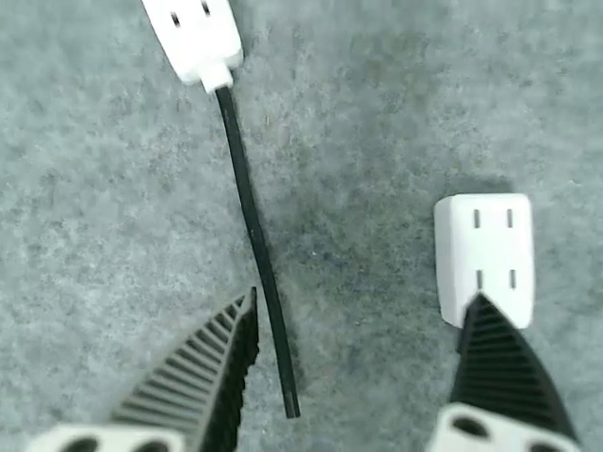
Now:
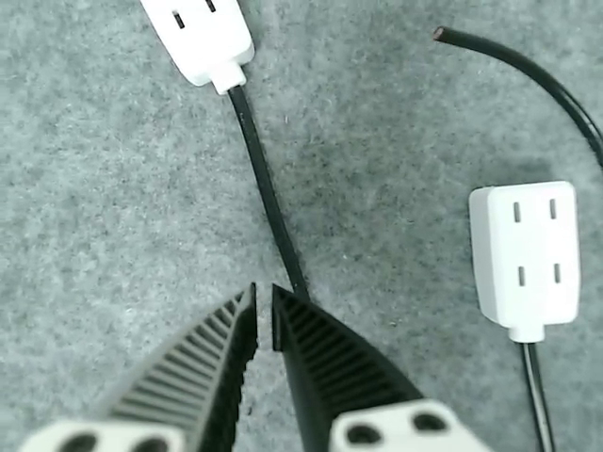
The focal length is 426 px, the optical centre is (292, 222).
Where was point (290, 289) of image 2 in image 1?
[260, 282]
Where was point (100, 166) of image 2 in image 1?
[83, 149]
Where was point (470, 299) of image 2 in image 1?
[432, 304]
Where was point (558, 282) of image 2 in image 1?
[513, 288]
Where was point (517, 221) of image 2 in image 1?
[477, 227]
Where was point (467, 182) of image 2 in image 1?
[433, 191]
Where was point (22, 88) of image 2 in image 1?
[16, 70]
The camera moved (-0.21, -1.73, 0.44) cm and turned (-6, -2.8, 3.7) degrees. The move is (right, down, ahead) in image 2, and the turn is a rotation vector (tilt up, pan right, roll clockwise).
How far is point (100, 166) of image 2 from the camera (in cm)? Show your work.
Match in image 1: (83, 149)
Lens distortion: small
Corrected for the turn = (83, 149) rotated by (6, 2.8, -3.7) degrees = (98, 117)
Disparity in y = 117 - 166 = -49 px
Pixels from centre = 117 - 222 = -105 px
Depth = (focal length × move down - pixels from centre × move ahead) / disparity = (426 × (-1.73) - (-105) × 0.44) / (-49) = (-736.98 - (-46.2)) / (-49) = -690.78 / (-49) = 14.1 cm
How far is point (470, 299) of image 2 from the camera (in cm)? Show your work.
Match in image 1: (432, 304)
Lens distortion: small
Corrected for the turn = (432, 304) rotated by (6, 2.8, -3.7) degrees = (457, 250)
Disparity in y = 250 - 299 = -49 px
Pixels from centre = 250 - 222 = 28 px
Depth = (focal length × move down - pixels from centre × move ahead) / disparity = (426 × (-1.73) - 28 × 0.44) / (-49) = (-736.98 - 12.32) / (-49) = -749.3 / (-49) = 15.3 cm
